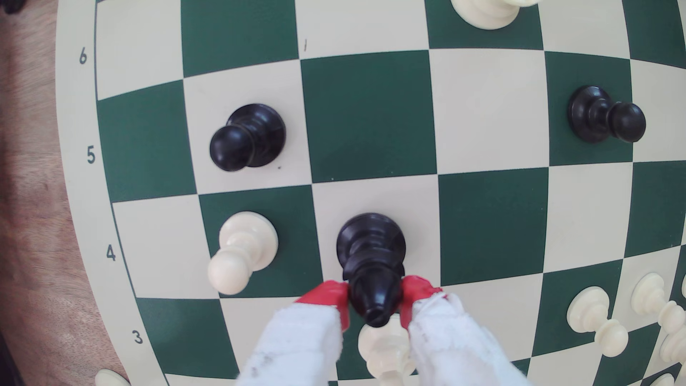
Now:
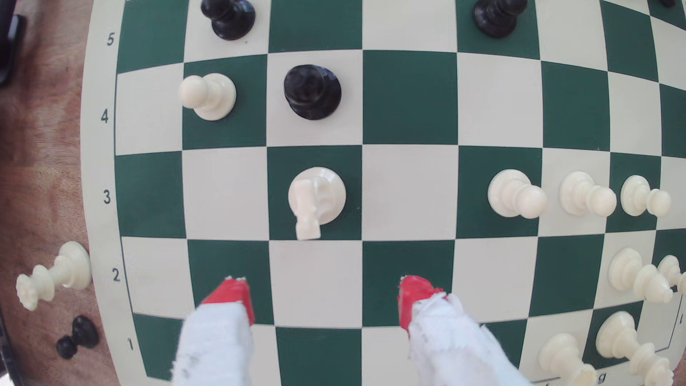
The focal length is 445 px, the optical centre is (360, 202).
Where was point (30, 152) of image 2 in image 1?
[31, 276]
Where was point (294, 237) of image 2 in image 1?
[361, 377]
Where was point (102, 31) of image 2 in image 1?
[76, 142]
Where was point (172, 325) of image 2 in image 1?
out of view
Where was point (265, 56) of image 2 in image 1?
[307, 188]
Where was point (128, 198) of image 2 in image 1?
[163, 340]
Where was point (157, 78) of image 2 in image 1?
[165, 213]
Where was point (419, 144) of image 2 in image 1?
[499, 279]
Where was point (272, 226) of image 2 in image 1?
[336, 369]
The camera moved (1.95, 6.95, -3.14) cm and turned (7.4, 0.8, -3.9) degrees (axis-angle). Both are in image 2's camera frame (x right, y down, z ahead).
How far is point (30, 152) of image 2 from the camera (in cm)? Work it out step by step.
In image 1: (31, 276)
Lens distortion: too large to triangulate
Depth ≈ 16.9 cm
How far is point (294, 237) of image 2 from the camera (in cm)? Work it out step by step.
In image 1: (361, 377)
Lens distortion: too large to triangulate
Depth ≈ 17.4 cm
